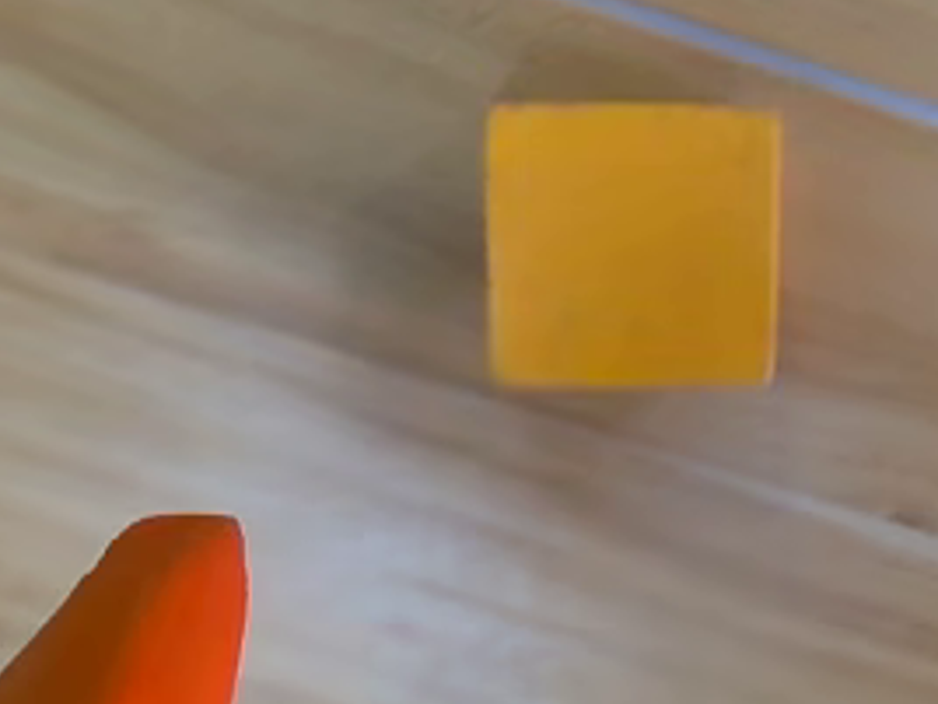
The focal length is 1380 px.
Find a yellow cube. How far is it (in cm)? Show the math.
Position in the image: (631, 211)
Opposite edges: (491, 246), (775, 246)
Apparent size = 775 − 491 = 284 px
Physical size ≈ 3.9 cm
Distance from the camera = focal length × physical size ÷ apparent size = 1380 × 3.9 ÷ 284 = 19.0 cm
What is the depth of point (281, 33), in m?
0.216
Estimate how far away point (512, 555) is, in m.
0.240
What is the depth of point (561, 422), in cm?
23.4
